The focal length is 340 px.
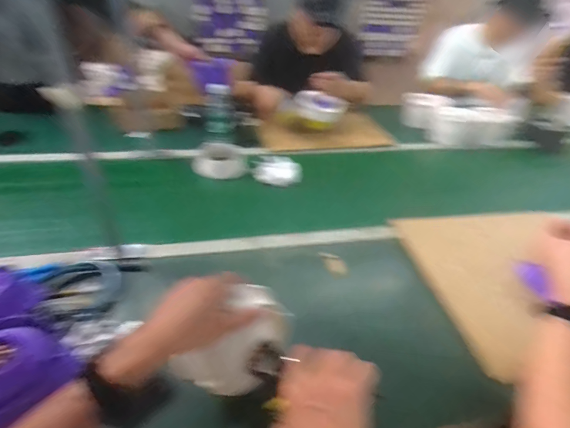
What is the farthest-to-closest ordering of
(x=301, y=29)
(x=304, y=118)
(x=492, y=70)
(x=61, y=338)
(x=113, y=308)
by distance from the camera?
(x=492, y=70), (x=301, y=29), (x=304, y=118), (x=113, y=308), (x=61, y=338)

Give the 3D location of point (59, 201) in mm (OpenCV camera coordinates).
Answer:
(-583, -33, 875)

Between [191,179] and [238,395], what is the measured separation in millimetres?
695

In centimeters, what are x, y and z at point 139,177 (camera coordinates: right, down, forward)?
(-43.4, -10.8, 101.1)

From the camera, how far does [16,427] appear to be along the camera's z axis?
0.310 m

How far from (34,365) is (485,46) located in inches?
73.88

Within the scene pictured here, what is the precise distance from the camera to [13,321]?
47.8 centimetres

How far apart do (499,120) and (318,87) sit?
0.654 meters

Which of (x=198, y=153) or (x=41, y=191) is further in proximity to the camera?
(x=198, y=153)

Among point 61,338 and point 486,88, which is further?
point 486,88

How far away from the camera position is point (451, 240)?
29.20 inches

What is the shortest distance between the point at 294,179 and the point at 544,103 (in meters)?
1.311

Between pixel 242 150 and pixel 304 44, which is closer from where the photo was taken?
pixel 242 150

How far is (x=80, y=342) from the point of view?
0.525m

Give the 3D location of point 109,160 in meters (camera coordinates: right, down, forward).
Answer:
(-0.545, -0.165, 1.049)

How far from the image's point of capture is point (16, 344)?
1.450 ft

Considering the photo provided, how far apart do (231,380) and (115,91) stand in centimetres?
265.7

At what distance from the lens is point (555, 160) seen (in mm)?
1246

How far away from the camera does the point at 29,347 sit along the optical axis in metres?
0.444

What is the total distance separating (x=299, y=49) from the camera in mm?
1393

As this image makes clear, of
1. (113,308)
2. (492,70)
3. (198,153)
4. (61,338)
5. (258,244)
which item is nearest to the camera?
(61,338)

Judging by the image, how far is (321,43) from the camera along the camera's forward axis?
55.16 inches

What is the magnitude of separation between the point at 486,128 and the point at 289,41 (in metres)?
0.852
